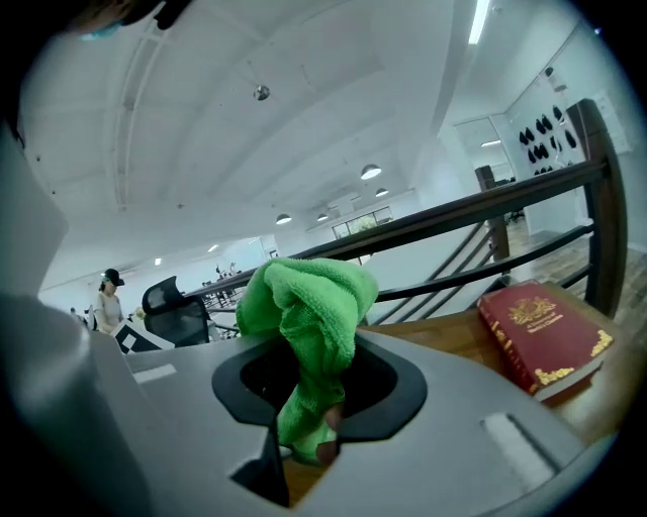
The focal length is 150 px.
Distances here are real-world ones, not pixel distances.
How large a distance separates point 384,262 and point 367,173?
7.808 ft

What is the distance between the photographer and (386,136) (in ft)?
10.838

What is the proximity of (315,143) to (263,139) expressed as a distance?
1.227 meters

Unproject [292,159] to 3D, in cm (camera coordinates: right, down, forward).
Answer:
(-81.9, -239.1, 347.9)

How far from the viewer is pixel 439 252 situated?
5.020 ft

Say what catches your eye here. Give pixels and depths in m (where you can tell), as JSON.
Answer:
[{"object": "bunched green cloth", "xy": [307, 323], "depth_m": 0.073}, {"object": "red hardcover book", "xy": [545, 333]}]

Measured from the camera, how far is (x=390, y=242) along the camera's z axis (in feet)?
1.427

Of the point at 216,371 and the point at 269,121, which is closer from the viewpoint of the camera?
the point at 216,371

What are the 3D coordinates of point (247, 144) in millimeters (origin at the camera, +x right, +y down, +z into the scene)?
(-1628, -2268, 2599)

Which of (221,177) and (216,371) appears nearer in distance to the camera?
(216,371)

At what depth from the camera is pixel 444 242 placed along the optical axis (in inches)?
59.03

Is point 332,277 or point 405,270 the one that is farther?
point 405,270

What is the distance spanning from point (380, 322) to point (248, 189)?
4682 millimetres

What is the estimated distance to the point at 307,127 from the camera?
2.662 meters

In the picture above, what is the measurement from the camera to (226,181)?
11.067ft

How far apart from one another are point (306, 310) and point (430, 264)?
1957mm

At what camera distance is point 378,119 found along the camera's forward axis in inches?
107.30

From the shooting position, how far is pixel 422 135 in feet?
7.024
